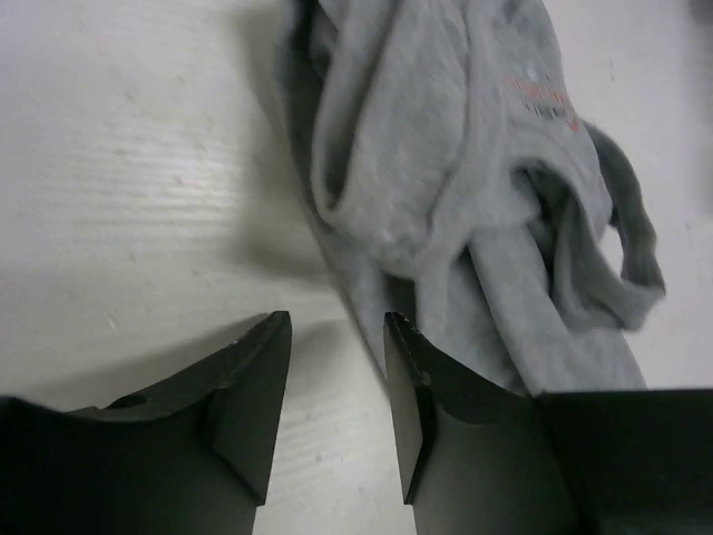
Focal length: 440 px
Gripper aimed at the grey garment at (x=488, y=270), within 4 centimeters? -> nope
